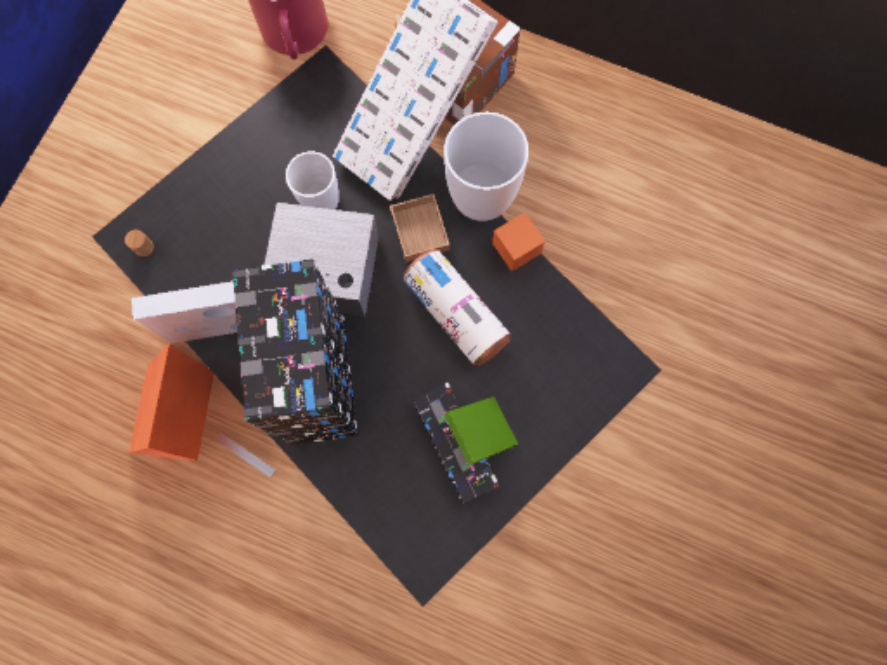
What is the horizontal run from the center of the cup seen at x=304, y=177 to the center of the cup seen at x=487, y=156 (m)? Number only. 0.195
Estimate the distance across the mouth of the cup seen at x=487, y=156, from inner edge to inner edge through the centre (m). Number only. 0.085
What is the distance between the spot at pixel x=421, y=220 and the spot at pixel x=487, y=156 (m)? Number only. 0.109
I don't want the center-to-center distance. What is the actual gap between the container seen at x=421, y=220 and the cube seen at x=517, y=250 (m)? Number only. 0.052
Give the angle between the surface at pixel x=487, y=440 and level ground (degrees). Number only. 45
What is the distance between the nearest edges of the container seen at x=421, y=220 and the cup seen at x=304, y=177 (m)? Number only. 0.062
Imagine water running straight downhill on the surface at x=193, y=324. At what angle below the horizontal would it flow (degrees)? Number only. 90
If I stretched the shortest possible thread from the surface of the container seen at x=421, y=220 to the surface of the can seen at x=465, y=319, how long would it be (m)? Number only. 0.006
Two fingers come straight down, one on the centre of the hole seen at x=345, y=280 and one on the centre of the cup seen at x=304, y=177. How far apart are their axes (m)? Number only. 0.130
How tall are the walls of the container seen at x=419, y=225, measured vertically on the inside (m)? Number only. 0.019
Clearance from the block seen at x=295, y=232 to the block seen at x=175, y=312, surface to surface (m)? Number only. 0.006
